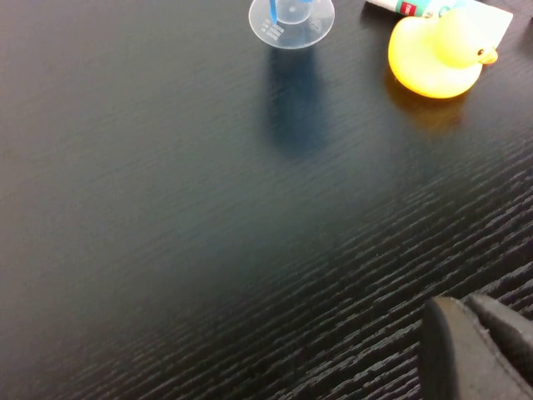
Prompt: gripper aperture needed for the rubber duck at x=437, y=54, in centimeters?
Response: 5.1

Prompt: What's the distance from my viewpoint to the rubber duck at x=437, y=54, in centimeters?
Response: 25.8

